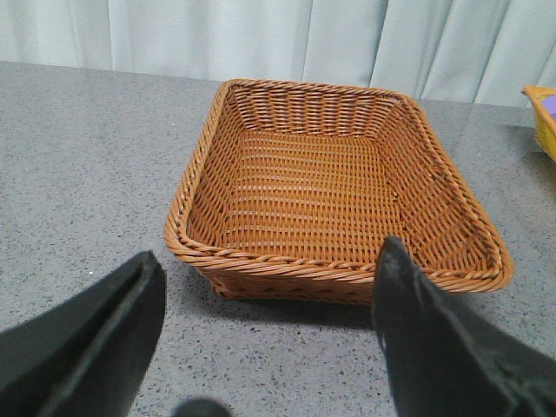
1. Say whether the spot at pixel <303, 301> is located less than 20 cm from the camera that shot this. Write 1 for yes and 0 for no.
0
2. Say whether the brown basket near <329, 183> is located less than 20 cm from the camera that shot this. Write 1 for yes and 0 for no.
0
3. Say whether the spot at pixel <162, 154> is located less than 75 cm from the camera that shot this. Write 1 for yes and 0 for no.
1
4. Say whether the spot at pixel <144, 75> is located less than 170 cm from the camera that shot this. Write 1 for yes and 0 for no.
1
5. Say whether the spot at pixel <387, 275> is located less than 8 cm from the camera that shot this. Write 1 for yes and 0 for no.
0
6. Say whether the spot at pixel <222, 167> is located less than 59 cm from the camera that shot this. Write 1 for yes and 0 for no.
1
